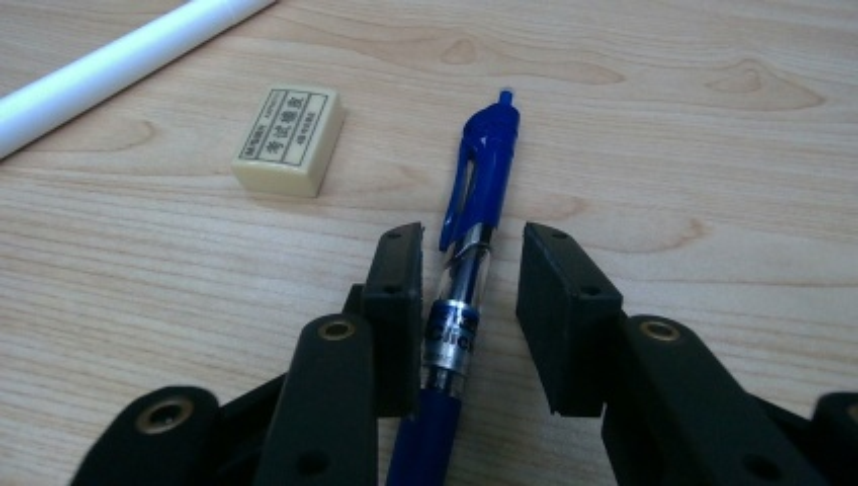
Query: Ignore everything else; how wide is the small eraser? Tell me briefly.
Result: I'd say 2 centimeters.
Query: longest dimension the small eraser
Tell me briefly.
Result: close to 3 centimeters
